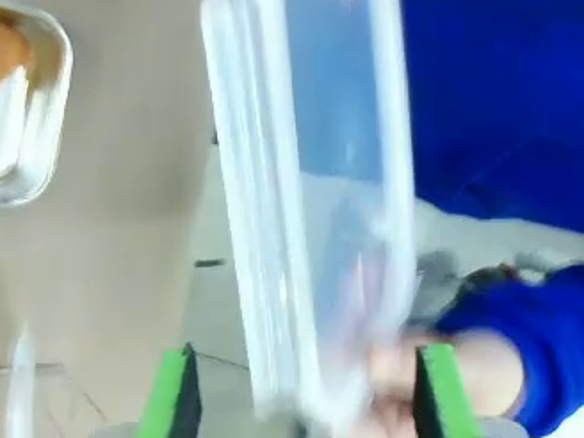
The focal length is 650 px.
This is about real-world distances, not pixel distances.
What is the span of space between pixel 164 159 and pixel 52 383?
206mm

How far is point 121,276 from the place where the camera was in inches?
20.24

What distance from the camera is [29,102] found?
43.0cm

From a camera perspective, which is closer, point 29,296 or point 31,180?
point 31,180

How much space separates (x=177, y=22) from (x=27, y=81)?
0.448ft

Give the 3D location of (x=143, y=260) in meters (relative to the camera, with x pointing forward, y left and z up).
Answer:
(0.525, 0.123, -0.035)

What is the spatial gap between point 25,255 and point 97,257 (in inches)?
2.37

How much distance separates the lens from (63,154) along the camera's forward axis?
1.507 ft

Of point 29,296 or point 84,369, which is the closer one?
point 29,296

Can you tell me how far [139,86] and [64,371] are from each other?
0.779ft

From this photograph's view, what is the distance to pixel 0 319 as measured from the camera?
0.449 meters

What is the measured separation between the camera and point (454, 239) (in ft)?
7.817

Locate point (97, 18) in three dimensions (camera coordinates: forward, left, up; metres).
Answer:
(0.453, 0.146, 0.150)

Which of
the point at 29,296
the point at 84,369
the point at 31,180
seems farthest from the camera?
the point at 84,369

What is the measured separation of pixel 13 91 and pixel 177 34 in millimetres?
145

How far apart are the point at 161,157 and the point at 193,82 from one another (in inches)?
2.66

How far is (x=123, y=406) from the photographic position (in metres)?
0.537

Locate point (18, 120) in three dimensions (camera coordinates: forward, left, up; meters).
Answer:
(0.430, 0.195, 0.069)

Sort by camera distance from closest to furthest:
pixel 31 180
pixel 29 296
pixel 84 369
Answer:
1. pixel 31 180
2. pixel 29 296
3. pixel 84 369

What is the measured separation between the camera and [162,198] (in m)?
0.525

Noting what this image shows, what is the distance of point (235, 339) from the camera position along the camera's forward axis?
69.39 inches

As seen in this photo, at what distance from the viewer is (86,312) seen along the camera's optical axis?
497mm
